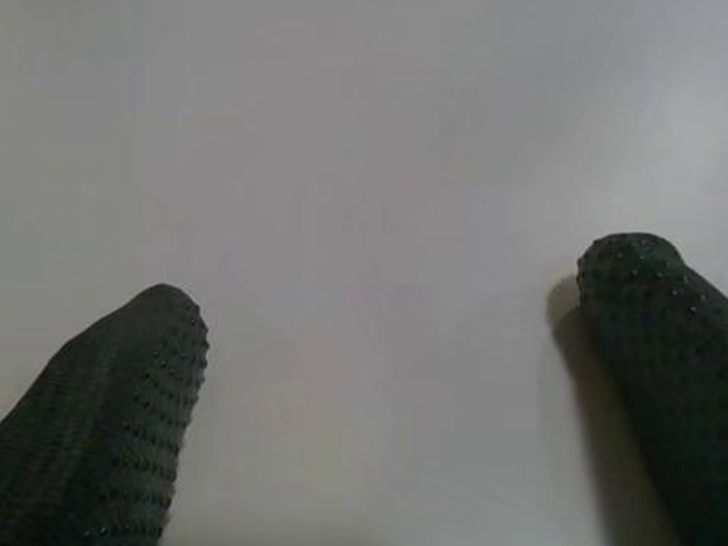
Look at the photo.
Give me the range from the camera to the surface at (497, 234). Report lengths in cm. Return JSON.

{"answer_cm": 12.1}

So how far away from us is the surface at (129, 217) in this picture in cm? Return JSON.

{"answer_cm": 13.1}

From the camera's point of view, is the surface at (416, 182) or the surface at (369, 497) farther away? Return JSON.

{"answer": "surface at (416, 182)"}

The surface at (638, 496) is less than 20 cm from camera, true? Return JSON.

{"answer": true}

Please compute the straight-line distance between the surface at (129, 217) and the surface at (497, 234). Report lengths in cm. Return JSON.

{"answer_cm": 7.7}

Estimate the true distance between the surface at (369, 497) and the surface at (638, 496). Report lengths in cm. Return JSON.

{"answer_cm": 3.8}

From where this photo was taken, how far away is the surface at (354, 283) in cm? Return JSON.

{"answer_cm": 11.6}

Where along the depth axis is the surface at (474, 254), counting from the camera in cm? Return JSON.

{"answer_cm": 11.8}

